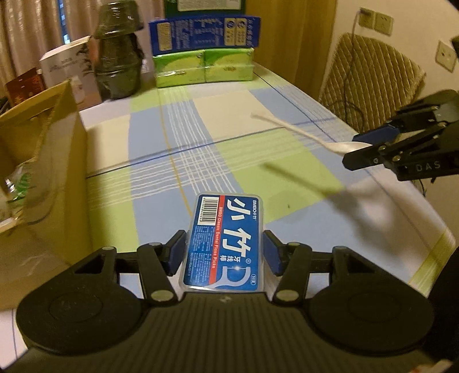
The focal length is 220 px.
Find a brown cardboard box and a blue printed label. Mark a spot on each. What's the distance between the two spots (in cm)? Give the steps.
Brown cardboard box: pixel (48, 235), depth ≈ 12.1 cm
Blue printed label: pixel (222, 259), depth ≈ 12.9 cm
Difference in the image plane ≈ 13.6 cm
Depth difference = 12.9 − 12.1 = 0.8 cm
Distance = √(difference in the image plane² + depth difference²) = √(13.6² + 0.8²) = 13.6 cm
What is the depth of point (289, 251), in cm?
10.4
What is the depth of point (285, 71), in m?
0.829
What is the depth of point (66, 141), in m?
0.229
